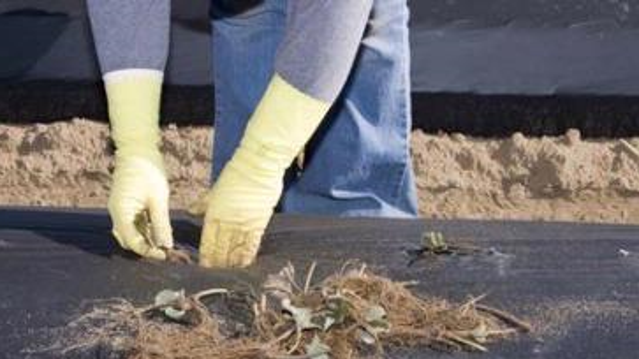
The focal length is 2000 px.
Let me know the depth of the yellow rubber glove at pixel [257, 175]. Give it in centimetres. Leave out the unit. 266
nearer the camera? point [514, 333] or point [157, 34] point [514, 333]
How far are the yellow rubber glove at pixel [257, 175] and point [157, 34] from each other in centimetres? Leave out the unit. 26
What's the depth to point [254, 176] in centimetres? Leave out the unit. 266
